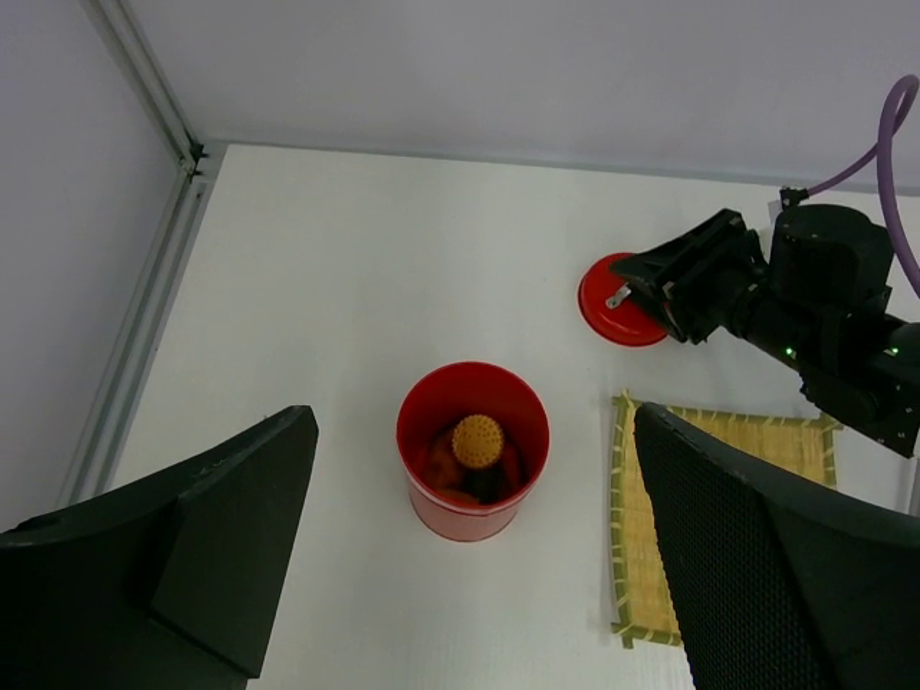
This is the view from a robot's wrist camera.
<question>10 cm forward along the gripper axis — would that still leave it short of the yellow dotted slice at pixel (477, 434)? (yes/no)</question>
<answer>Yes</answer>
